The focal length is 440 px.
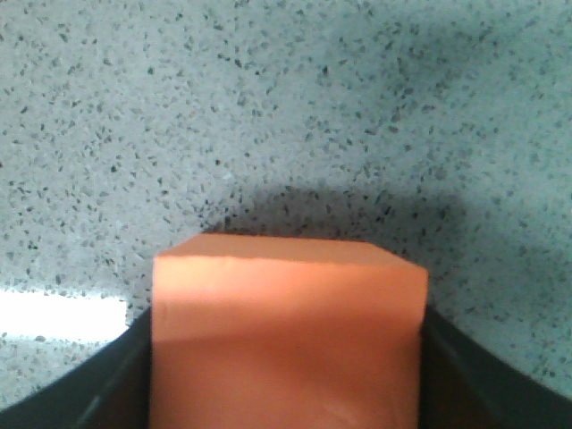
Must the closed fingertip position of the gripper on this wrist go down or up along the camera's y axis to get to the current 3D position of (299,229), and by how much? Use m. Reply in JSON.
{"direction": "up", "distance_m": 0.023}

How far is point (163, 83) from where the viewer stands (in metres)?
0.153

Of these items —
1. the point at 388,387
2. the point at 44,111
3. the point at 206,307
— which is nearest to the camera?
the point at 388,387

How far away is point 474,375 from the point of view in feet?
0.248

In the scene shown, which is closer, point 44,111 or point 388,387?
point 388,387

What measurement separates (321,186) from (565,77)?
97 mm

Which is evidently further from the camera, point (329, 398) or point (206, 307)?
point (206, 307)

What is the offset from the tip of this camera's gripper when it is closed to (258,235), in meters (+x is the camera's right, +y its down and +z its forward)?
(-0.012, -0.021, 0.037)

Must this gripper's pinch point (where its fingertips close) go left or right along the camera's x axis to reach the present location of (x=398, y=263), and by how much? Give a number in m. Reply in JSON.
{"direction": "right", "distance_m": 0.024}

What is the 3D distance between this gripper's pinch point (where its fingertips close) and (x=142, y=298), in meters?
0.062

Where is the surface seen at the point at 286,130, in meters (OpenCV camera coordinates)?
(0.001, -0.026, 0.155)

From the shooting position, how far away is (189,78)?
153 mm

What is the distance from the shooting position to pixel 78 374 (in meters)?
0.078

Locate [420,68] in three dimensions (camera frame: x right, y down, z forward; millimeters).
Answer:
(49, -48, 157)

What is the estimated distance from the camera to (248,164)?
15.4 cm

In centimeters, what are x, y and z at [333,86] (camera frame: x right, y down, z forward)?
(1.8, -4.2, 15.6)

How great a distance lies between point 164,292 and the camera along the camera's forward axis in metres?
0.092

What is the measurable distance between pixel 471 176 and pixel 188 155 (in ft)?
0.329

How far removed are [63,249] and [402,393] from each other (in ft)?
0.408

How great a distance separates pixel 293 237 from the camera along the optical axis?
155 millimetres

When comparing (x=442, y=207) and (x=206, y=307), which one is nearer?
(x=206, y=307)

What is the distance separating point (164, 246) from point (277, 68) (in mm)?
73

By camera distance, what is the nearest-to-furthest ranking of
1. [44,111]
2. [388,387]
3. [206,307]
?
[388,387]
[206,307]
[44,111]

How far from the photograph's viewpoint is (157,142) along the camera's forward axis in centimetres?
15.2

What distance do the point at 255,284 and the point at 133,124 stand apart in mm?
87

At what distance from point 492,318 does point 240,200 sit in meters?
0.099

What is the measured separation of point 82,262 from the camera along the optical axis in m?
0.151
